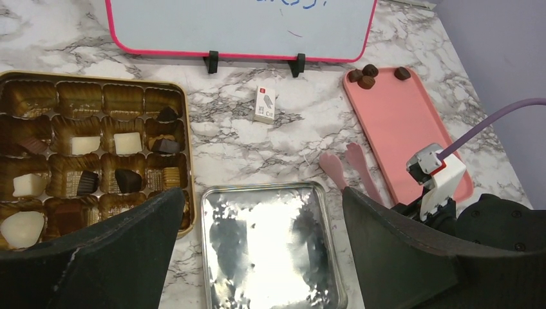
> Toward which side of the frame must the small white staple box at (264,111) be moved to get to the gold tin at (57,106)? Say left or right.
left
> Determine whether a 2.7 in forward translation of the gripper leaves the fingertips short of the point level with the gold tin at (57,106).
Yes.
